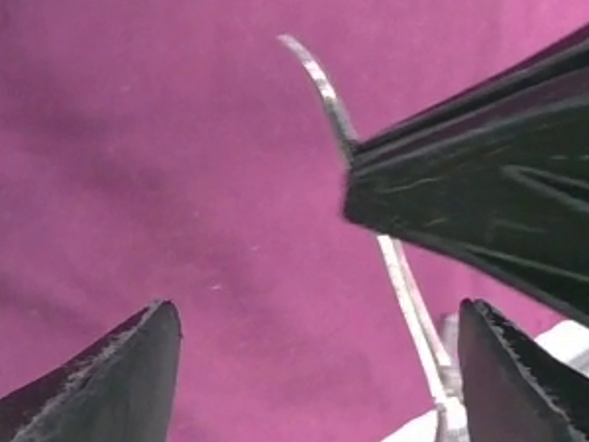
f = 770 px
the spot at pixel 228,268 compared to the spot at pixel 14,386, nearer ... spot at pixel 14,386
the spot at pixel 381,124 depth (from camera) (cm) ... 35.2
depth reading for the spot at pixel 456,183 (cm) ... 14.7
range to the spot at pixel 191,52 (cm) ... 26.6
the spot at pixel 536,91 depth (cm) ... 13.5
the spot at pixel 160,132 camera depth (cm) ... 26.7
